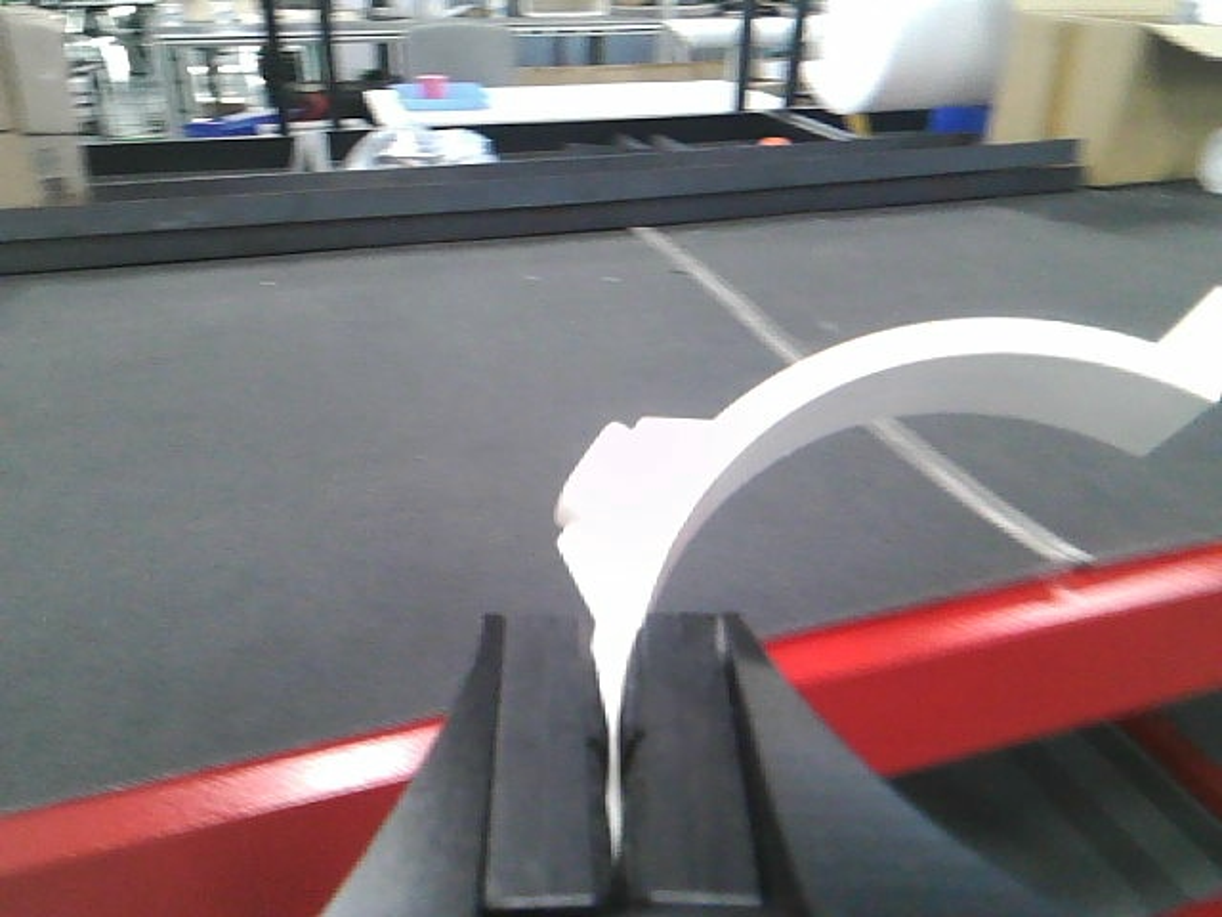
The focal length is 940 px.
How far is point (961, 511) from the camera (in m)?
0.68
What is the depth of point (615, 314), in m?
1.04
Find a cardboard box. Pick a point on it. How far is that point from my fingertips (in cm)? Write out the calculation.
Where the fingertips would meet: at (615, 663), depth ~ 12.0 cm
Cardboard box: at (41, 167), depth ~ 114.5 cm
Ahead = object depth - fingertip depth = 114.5 - 12.0 = 102.5 cm
Right of the fingertips ~ -69.2 cm
Down from the fingertips ~ -34.4 cm
Distance = sqrt(ahead**2 + right**2 + down**2) = sqrt(102.5**2 + (-69.2)**2 + (-34.4)**2) = 128.4 cm
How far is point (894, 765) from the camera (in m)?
0.54
